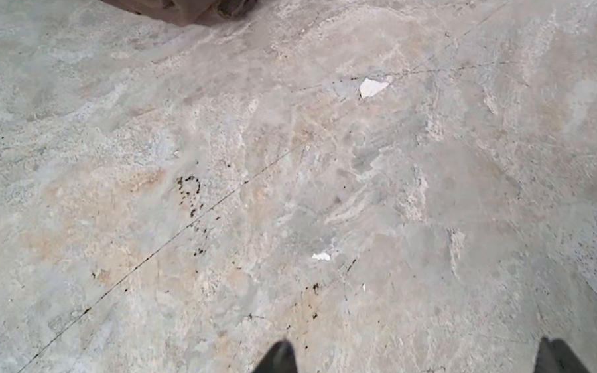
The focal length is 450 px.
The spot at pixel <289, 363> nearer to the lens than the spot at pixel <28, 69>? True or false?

True

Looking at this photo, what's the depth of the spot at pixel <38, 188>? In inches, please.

15.0 inches

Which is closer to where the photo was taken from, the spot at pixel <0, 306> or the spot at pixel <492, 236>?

The spot at pixel <492, 236>

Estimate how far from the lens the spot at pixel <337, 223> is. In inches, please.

11.2 inches

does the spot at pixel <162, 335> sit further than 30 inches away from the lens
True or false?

False

